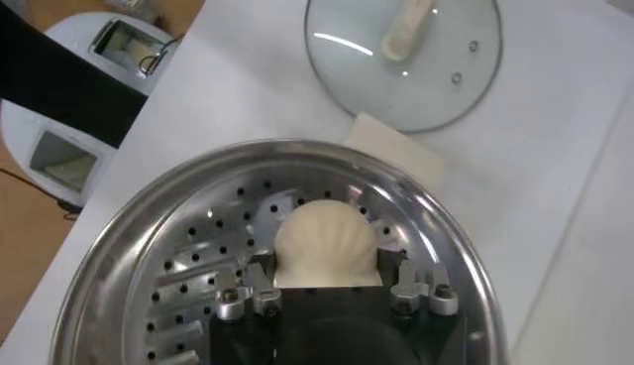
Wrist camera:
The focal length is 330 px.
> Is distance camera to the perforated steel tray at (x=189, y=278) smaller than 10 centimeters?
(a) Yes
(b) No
(b) No
